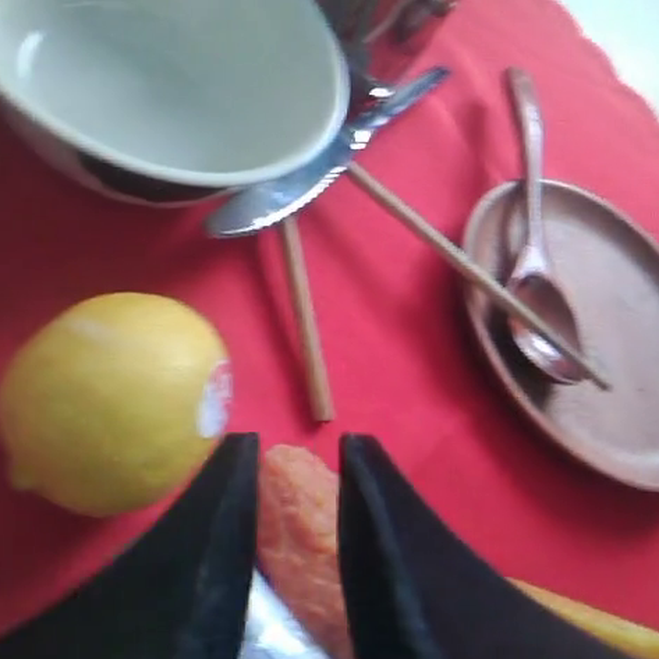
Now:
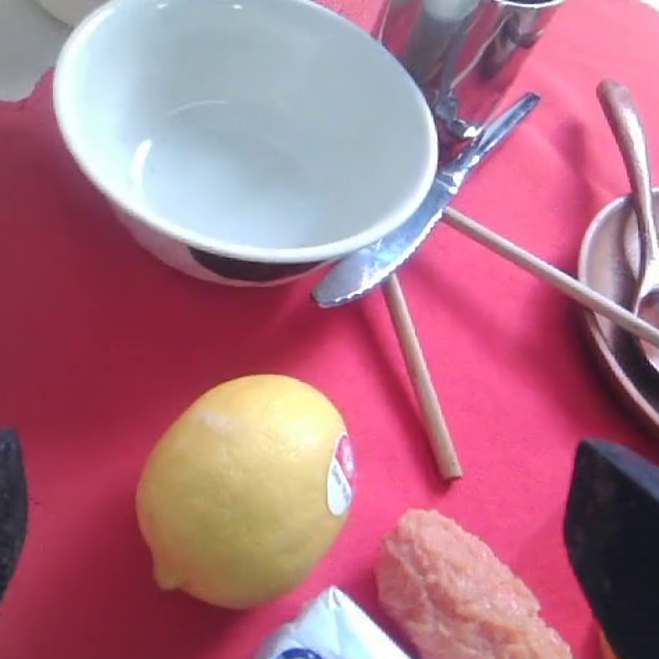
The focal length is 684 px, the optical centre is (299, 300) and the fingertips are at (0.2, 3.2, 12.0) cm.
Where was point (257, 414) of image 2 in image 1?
[132, 329]
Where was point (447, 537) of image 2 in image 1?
[311, 473]
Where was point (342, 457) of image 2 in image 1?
[216, 384]
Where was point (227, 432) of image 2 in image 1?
[98, 343]
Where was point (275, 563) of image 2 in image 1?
[137, 476]
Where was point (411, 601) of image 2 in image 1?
[269, 529]
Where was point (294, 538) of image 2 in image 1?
[159, 454]
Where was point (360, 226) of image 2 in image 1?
[259, 161]
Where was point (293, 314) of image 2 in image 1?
[182, 239]
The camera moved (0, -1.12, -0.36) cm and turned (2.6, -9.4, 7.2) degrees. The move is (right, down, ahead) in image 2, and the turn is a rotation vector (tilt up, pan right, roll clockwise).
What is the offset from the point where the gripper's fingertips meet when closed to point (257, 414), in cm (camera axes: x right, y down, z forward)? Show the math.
In image 1: (132, 329)
Lens distortion: small
With the camera's turn undone = (132, 329) rotated by (-2.6, 9.4, -7.2) degrees = (253, 372)
Disparity in y = 372 - 414 = -42 px
Pixels from centre = 372 - 300 = 72 px
Depth = (focal length × move down - pixels from centre × move ahead) / disparity = (684 × (-1.12) - 72 × (-0.36)) / (-42) = (-766.08 - (-25.92)) / (-42) = -740.16 / (-42) = 17.6 cm
Right of the camera = (x - centre x) × depth / focal length = (257 - 299) × 17.6 / 684 = -1.1 cm
Down from the camera = (y - centre y) × depth / focal length = (414 - 300) × 17.6 / 684 = 2.9 cm
From the fingertips = (right, down, depth) - fingertips = (-1.1, 2.9, 17.6) - (0.2, 3.2, 12.0) = (-1.3, -0.3, 5.6) cm
Is that point where the fingertips would close? no
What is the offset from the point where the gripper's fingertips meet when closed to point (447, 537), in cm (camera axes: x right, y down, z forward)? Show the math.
In image 1: (311, 473)
Lens distortion: small
With the camera's turn undone = (311, 473) rotated by (-2.6, 9.4, -7.2) degrees = (450, 500)
Disparity in y = 500 - 537 = -37 px
Pixels from centre = 500 - 300 = 200 px
Depth = (focal length × move down - pixels from centre × move ahead) / disparity = (684 × (-1.12) - 200 × (-0.36)) / (-37) = (-766.08 - (-72)) / (-37) = -694.08 / (-37) = 18.8 cm
Right of the camera = (x - centre x) × depth / focal length = (447 - 299) × 18.8 / 684 = 4.1 cm
Down from the camera = (y - centre y) × depth / focal length = (537 - 300) × 18.8 / 684 = 6.5 cm
From the fingertips = (right, down, depth) - fingertips = (4.1, 6.5, 18.8) - (0.2, 3.2, 12.0) = (3.9, 3.3, 6.8) cm
Is that point where the fingertips would close? no
